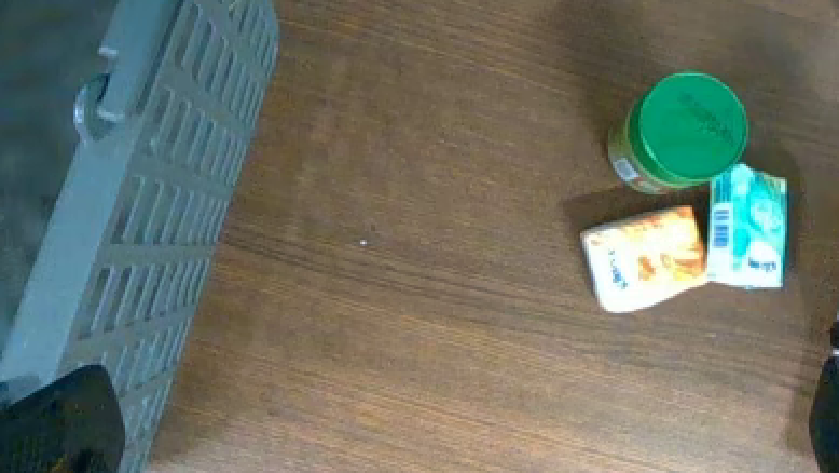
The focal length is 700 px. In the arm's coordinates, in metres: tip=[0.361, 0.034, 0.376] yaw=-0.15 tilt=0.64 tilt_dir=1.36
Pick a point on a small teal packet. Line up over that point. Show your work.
Small teal packet: pixel (745, 258)
Going straight down, the gripper lands at: (444, 308)
Error right in the image ≈ 0.192 m
Error up in the image ≈ 0.035 m
Image right, in the arm's axes = (cos(yaw), sin(yaw)) = (cos(-0.15), sin(-0.15)) = (0.989, -0.149)
Image up, in the arm's axes = (-sin(yaw), cos(yaw)) = (0.149, 0.989)
Move = error right · image right + error up · image up = 0.192 · (0.989, -0.149) + 0.035 · (0.149, 0.989) = (0.195, 0.006) m
Target = tip + move = (0.361, 0.034) + (0.195, 0.006) = (0.556, 0.040) m
Distance to move = √(0.195² + 0.006²) = 0.195 m
Lined up to begin with (within 0.02 m)? 0.195 ≥ 0.02, so no
